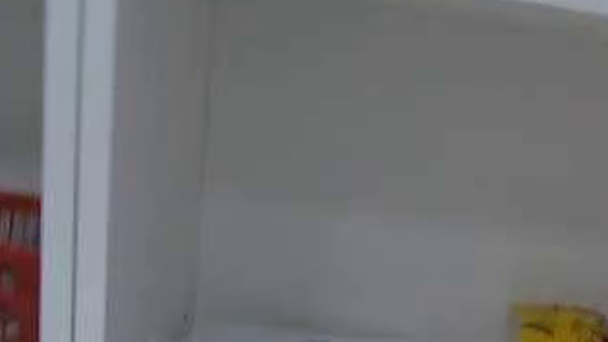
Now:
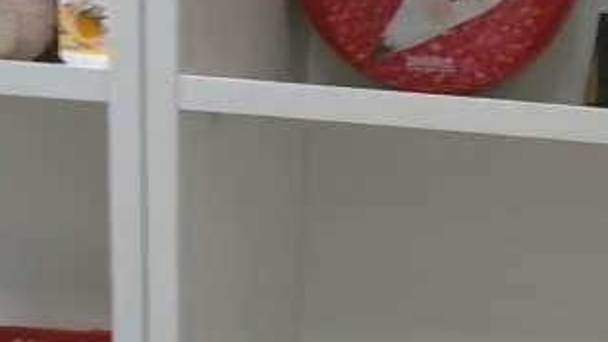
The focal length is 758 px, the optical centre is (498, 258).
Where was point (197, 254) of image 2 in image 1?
[128, 81]
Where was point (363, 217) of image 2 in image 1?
[269, 88]
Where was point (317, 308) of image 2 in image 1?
[219, 175]
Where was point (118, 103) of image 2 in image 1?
out of view
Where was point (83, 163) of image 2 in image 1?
out of view
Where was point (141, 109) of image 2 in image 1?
out of view
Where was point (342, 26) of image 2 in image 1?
out of view
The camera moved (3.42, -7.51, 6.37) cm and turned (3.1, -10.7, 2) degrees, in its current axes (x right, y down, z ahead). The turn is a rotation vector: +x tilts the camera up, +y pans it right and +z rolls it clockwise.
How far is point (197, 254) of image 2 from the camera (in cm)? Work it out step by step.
Match in image 1: (128, 81)
Lens distortion: small
Corrected for the turn = (128, 81) rotated by (-3.1, 10.7, -2) degrees = (288, 144)
Disparity in y = 144 - 254 = -110 px
Pixels from centre = 144 - 258 = -114 px
Depth = (focal length · move down - pixels from centre · move ahead) / disparity = (758 · (-7.51) - (-114) · 6.37) / (-110) = (-5692.58 - (-726.18)) / (-110) = -4966.4 / (-110) = 45.1 cm
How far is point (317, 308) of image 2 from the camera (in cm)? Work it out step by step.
Match in image 1: (219, 175)
Lens distortion: small
Corrected for the turn = (219, 175) rotated by (-3.1, 10.7, -2) degrees = (370, 226)
Disparity in y = 226 - 308 = -82 px
Pixels from centre = 226 - 258 = -32 px
Depth = (focal length · move down - pixels from centre · move ahead) / disparity = (758 · (-7.51) - (-32) · 6.37) / (-82) = (-5692.58 - (-203.84)) / (-82) = -5488.74 / (-82) = 66.9 cm
